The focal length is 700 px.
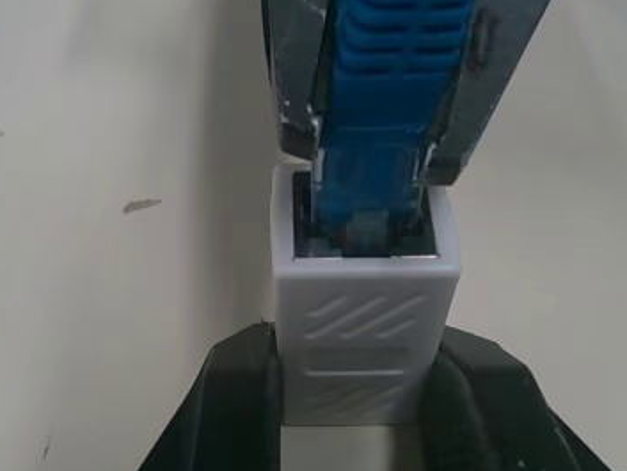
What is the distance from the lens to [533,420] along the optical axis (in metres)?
0.069

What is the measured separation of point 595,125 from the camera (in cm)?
15.3

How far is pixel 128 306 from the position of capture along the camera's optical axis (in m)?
0.117

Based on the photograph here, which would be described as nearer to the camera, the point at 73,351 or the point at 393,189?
the point at 393,189

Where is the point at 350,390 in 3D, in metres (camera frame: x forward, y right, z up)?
(0.090, 0.005, -0.020)

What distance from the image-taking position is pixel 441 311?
0.080m

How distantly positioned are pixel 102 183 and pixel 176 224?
20 mm

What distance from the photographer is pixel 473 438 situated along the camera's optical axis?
69 millimetres

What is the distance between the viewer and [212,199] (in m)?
0.135

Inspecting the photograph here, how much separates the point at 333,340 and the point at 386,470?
0.082ft

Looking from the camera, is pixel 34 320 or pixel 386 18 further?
pixel 34 320

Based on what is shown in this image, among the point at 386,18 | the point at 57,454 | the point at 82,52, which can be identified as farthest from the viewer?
the point at 82,52

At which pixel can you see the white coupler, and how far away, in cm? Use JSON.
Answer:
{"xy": [356, 336], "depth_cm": 8.2}

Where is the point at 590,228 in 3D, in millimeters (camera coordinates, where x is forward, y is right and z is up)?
(132, 51, 1)

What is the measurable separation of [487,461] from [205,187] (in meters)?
0.087

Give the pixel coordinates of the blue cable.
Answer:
(405, 22)

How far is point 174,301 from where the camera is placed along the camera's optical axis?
11.8 centimetres

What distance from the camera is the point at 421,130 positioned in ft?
0.230
